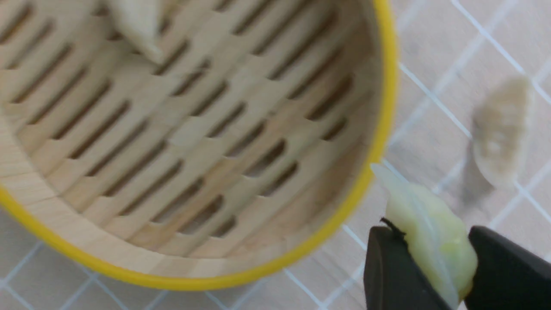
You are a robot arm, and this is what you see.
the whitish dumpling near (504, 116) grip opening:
3.3 cm
